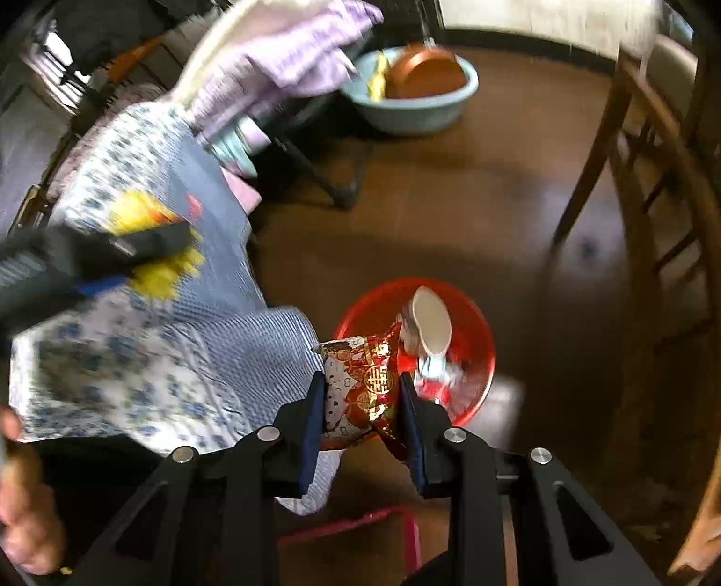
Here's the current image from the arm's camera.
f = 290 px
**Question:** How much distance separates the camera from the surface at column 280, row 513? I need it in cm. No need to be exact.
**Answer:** 46

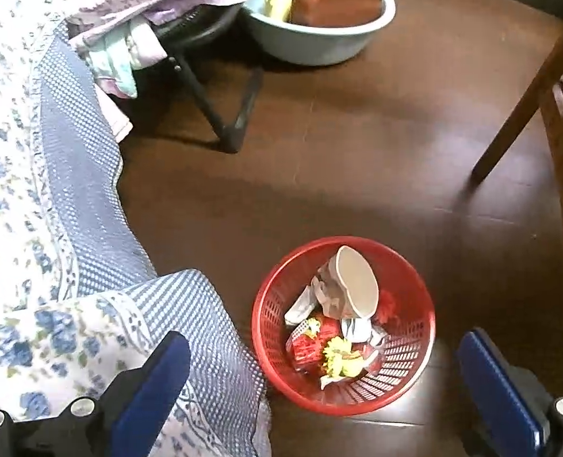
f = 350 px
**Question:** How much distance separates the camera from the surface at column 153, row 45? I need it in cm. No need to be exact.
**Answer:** 43

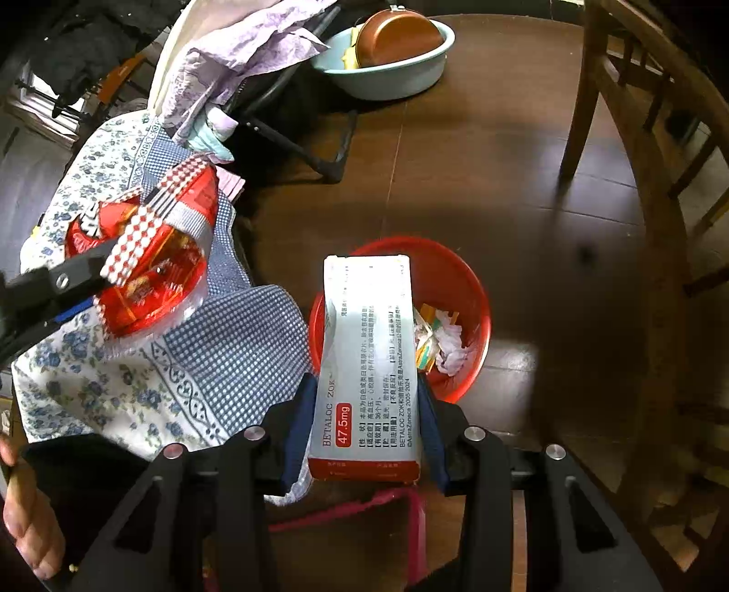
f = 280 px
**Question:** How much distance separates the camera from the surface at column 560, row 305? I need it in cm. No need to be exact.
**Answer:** 38

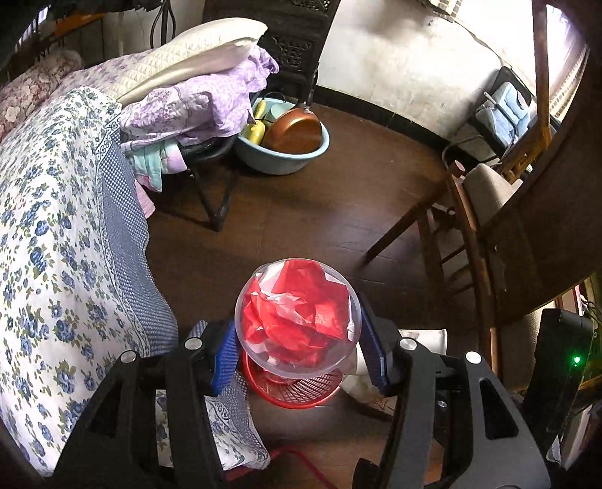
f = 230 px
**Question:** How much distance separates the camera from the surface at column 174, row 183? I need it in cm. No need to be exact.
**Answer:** 72

